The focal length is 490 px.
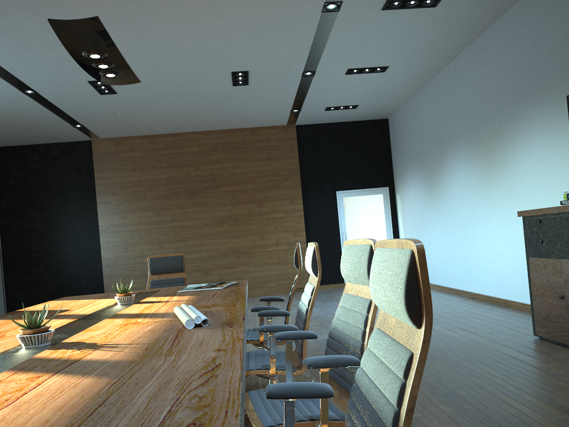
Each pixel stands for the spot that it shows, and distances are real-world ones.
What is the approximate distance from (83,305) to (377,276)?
298 centimetres

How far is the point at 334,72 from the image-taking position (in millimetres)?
7694

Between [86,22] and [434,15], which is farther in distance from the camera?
[434,15]

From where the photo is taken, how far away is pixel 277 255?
10827mm

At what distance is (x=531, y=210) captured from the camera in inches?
180

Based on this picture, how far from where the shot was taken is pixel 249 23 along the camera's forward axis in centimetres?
575

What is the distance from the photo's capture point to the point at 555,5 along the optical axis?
16.8ft

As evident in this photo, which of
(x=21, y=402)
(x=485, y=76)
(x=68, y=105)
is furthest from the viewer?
(x=68, y=105)

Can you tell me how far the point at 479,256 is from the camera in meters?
7.32

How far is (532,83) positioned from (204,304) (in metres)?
4.76

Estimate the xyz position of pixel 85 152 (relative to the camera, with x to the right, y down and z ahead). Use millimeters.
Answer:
(-4305, -1824, 10668)

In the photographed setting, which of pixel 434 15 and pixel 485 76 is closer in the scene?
pixel 434 15

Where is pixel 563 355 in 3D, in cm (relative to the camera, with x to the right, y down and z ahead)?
(230, 98, 406)

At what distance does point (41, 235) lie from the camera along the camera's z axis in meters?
10.6

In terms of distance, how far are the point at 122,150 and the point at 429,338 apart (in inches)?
412

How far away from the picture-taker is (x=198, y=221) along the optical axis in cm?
1071

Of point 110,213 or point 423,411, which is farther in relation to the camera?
point 110,213

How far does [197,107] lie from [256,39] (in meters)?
3.00

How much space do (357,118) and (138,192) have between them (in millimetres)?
5043

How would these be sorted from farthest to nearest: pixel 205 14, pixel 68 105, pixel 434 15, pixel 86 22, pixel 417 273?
pixel 68 105, pixel 434 15, pixel 205 14, pixel 86 22, pixel 417 273

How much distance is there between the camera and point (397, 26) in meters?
6.21

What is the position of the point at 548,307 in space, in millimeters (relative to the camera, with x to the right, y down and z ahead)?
(2406, 651, 4483)

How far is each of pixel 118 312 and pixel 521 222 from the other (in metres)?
5.06
